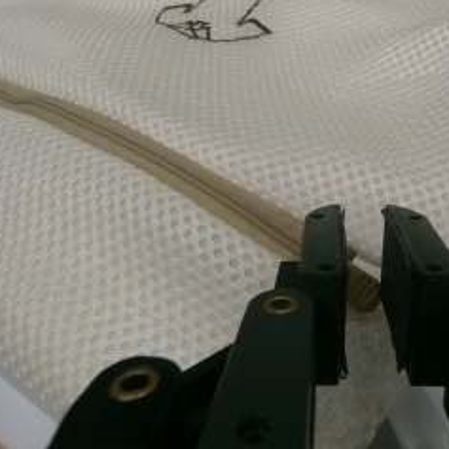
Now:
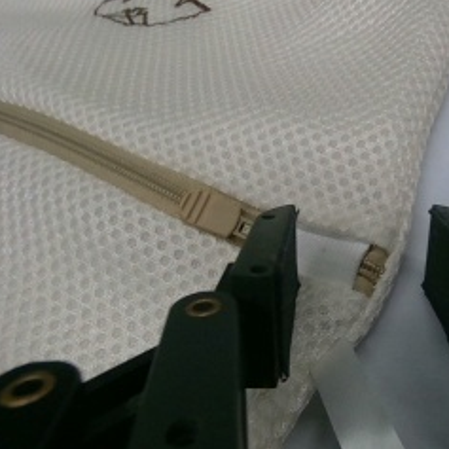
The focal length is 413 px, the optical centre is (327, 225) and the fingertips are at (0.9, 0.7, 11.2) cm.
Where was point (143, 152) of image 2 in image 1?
[218, 169]
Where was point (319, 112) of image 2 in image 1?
[388, 154]
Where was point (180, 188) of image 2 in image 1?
[253, 207]
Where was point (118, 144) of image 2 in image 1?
[194, 159]
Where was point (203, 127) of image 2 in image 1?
[278, 153]
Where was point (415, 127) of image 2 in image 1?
out of view
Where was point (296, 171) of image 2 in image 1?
[367, 206]
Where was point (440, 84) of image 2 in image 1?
out of view
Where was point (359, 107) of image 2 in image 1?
[426, 154]
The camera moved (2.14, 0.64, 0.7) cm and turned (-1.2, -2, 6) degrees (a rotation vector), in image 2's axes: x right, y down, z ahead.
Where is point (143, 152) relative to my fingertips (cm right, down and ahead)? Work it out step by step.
Match in image 1: (218, 169)
Lens distortion: small
With the camera's turn undone = (218, 169) rotated by (1.2, 2, -6) degrees = (227, 172)
Shift in x = 227 − 143 = 84 px
Pixels from centre = 227 − 327 = -100 px
Depth = (focal length × move right − pixels from centre × move ahead) ÷ shift = (413 × 2.14 − (-100) × 0.7) ÷ 84 = (883.82 − (-70)) ÷ 84 = 953.82 ÷ 84 = 11.4 cm
Right of the camera = (x − centre x) × depth ÷ focal length = (143 − 327) × 11.4 ÷ 413 = -5.1 cm
Down from the camera = (y − centre y) × depth ÷ focal length = (152 − 225) × 11.4 ÷ 413 = -2.0 cm
Offset = (right, down, depth) − fingertips = (-5.1, -2.0, 11.4) − (0.9, 0.7, 11.2) = (-6.0, -2.7, 0.2) cm
Between the fingers? no
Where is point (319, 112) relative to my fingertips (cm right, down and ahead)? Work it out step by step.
Match in image 1: (388, 154)
Lens distortion: small
With the camera's turn undone = (388, 154) rotated by (1.2, 2, -6) degrees = (395, 138)
Shift in x = 395 − 319 = 76 px
Pixels from centre = 395 − 327 = 68 px
Depth = (focal length × move right − pixels from centre × move ahead) ÷ shift = (413 × 2.14 − 68 × 0.7) ÷ 76 = (883.82 − 47.6) ÷ 76 = 836.22 ÷ 76 = 11.0 cm
Right of the camera = (x − centre x) × depth ÷ focal length = (319 − 327) × 11.0 ÷ 413 = -0.2 cm
Down from the camera = (y − centre y) × depth ÷ focal length = (112 − 225) × 11.0 ÷ 413 = -3.0 cm
Offset = (right, down, depth) − fingertips = (-0.2, -3.0, 11.0) − (0.9, 0.7, 11.2) = (-1.1, -3.7, -0.2) cm
Between the fingers? no
